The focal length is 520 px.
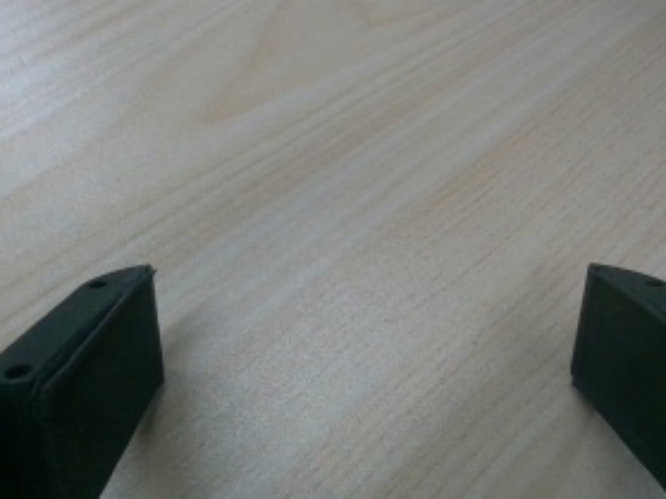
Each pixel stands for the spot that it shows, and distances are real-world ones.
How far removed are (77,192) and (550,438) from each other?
4.55 inches

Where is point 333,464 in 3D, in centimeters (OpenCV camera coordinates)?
(0.0, 3.9, 9.4)

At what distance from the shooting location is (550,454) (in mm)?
95

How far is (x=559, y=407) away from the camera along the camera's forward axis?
10.0 centimetres

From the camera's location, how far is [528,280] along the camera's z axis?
113mm

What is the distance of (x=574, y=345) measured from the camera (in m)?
0.10

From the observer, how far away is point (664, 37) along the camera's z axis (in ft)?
0.51

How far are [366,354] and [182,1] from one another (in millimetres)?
123

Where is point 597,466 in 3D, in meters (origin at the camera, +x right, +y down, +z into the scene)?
(0.049, 0.040, 0.095)

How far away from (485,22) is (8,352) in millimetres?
151

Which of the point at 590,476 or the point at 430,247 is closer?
the point at 590,476

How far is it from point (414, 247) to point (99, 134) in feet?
0.28

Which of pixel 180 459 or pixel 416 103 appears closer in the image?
pixel 180 459

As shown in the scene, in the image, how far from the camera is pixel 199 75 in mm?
142

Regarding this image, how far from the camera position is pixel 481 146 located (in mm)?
132

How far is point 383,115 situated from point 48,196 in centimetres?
8.5

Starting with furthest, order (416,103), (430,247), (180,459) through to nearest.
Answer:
(416,103) → (430,247) → (180,459)

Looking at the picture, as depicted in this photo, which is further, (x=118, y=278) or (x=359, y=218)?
(x=359, y=218)

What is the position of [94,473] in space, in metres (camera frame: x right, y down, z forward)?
(-0.031, 0.030, 0.067)

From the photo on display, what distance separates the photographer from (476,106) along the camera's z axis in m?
0.14

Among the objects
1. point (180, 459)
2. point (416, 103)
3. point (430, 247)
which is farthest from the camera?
point (416, 103)

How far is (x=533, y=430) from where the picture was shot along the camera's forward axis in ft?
0.32
